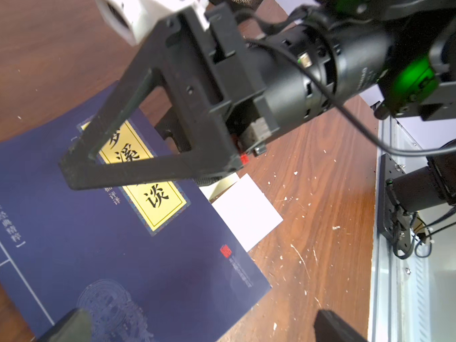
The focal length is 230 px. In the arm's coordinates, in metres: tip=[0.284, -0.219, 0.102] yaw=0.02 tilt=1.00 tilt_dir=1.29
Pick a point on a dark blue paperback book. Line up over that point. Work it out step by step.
Dark blue paperback book: pixel (89, 246)
Spot straight below the gripper: (157, 309)
Error right in the picture ≈ -0.049 m
Error up in the picture ≈ 0.037 m
Picture right, in the arm's axes = (cos(yaw), sin(yaw)) = (cos(0.02), sin(0.02)) = (1.000, 0.020)
Picture up, in the arm's axes = (-sin(yaw), cos(yaw)) = (-0.020, 1.000)
Move = error right · picture right + error up · picture up = -0.049 · (1.000, 0.020) + 0.037 · (-0.020, 1.000) = (-0.050, 0.036) m
New position = tip + move = (0.284, -0.219) + (-0.050, 0.036) = (0.234, -0.183) m
Length of the move = √((-0.050)² + 0.036²) = 0.062 m
Lined up before the move (within 0.02 m)? 0.062 ≥ 0.02, so no
